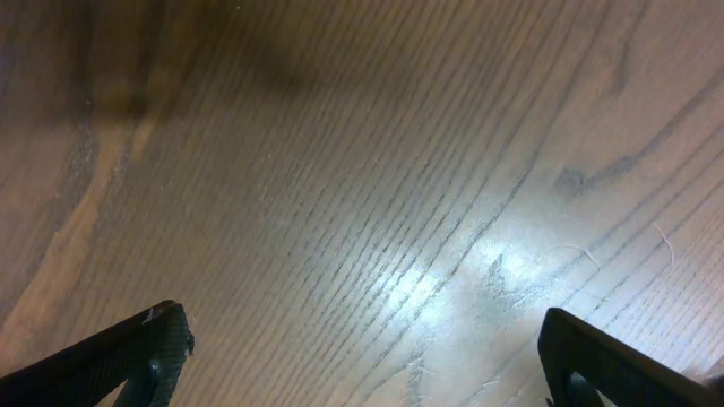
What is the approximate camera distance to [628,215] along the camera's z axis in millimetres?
202

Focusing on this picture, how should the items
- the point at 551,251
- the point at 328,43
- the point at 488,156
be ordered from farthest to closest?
1. the point at 551,251
2. the point at 488,156
3. the point at 328,43

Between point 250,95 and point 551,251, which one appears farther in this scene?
point 551,251

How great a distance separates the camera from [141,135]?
0.529ft

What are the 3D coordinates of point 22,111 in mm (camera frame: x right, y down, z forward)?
(-142, -38, 153)

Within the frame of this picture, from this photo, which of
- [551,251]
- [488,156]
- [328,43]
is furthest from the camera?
[551,251]

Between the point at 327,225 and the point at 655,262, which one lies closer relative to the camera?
the point at 327,225

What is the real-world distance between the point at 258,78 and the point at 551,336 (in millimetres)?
145

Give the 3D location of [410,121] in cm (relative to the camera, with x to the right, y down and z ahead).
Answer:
(2.4, -3.8, 17.3)

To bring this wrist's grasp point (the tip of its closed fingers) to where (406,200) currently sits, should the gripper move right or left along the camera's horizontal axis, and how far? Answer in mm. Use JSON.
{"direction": "right", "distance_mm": 24}

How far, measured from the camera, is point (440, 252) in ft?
0.642

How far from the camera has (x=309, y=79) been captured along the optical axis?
163mm

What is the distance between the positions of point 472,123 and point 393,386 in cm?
15.7

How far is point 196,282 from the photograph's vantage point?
18.4 centimetres

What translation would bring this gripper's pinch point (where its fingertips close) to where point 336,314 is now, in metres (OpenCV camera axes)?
(-0.012, 0.027, 0.104)

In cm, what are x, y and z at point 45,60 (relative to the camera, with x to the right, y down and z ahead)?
(-12.8, -5.8, 14.9)

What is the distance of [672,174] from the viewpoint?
0.198m

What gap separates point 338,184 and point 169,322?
4.11 inches

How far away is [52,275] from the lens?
17.5 cm

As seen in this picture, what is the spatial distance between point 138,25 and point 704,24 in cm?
25.8

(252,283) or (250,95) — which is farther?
(252,283)

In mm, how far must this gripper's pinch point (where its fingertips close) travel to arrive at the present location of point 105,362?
54

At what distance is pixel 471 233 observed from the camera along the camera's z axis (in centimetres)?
19.4

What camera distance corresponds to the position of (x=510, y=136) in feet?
0.595

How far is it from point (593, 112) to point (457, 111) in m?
0.071

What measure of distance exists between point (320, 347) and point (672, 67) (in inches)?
9.13

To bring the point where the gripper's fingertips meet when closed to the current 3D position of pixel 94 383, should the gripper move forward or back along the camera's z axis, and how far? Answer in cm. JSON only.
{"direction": "back", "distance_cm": 3.0}
